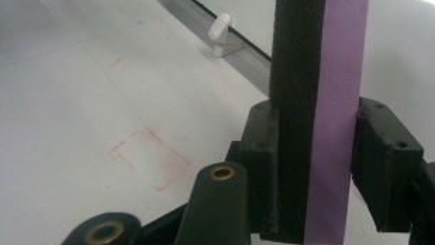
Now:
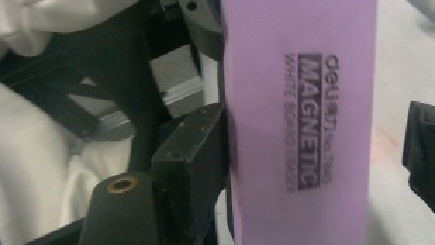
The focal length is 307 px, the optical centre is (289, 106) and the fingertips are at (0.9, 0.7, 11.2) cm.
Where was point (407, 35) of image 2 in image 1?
[192, 60]
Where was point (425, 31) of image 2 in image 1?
[207, 57]
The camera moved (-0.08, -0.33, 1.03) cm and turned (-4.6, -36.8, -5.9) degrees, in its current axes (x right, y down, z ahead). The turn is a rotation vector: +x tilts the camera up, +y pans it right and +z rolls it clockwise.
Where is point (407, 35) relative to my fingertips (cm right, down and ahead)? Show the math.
In image 1: (192, 60)
Lens distortion: small
Without the rotation = (192, 60) rotated by (4.6, 36.8, 5.9) degrees = (403, 33)
Disparity in x = 403 − 407 = -4 px, too small to triangulate
Depth by eye ≈ 23.1 cm
Right of the camera = (x − centre x) × depth ÷ focal length = (407 − 289) × 23.1 ÷ 307 = 8.9 cm
Down from the camera = (y − centre y) × depth ÷ focal length = (35 − 106) × 23.1 ÷ 307 = -5.3 cm
Offset = (right, down, depth) − fingertips = (8.9, -5.3, 23.1) − (0.9, 0.7, 11.2) = (8.0, -6.0, 11.9) cm
If I closed now, would that point be between the fingertips? no
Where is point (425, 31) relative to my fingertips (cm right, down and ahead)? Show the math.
In image 1: (207, 57)
Lens distortion: small
Without the rotation = (207, 57) rotated by (4.6, 36.8, 5.9) degrees = (420, 30)
Disparity in x = 420 − 425 = -5 px, too small to triangulate
Depth by eye ≈ 22.8 cm
Right of the camera = (x − centre x) × depth ÷ focal length = (425 − 289) × 22.8 ÷ 307 = 10.1 cm
Down from the camera = (y − centre y) × depth ÷ focal length = (31 − 106) × 22.8 ÷ 307 = -5.6 cm
Offset = (right, down, depth) − fingertips = (10.1, -5.6, 22.8) − (0.9, 0.7, 11.2) = (9.2, -6.3, 11.6) cm
If I closed now, would that point be between the fingertips? no
